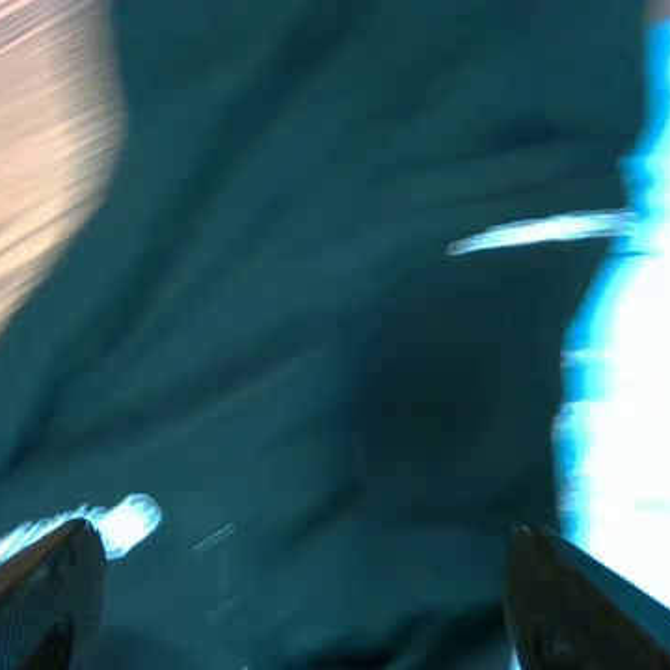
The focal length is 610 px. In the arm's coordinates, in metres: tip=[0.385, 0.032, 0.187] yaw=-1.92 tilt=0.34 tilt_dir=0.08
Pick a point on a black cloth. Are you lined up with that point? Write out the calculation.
Black cloth: pixel (326, 319)
Spot straight below the gripper: (363, 355)
Offset right in the picture ~ -0.018 m
Offset up in the picture ~ 0.018 m
Picture right, in the arm's axes = (cos(yaw), sin(yaw)) = (cos(-1.92), sin(-1.92)) = (-0.342, -0.940)
Picture up, in the arm's axes = (-sin(yaw), cos(yaw)) = (0.940, -0.342)
Move = offset right * picture right + offset up * picture up = -0.018 * (-0.342, -0.940) + 0.018 * (0.940, -0.342) = (0.023, 0.011) m
New position = tip + move = (0.385, 0.032) + (0.023, 0.011) = (0.408, 0.043) m
Distance to move = sqrt(0.023**2 + 0.011**2) = 0.025 m
Lined up (within 0.02 m)? 0.025 >= 0.02, so no
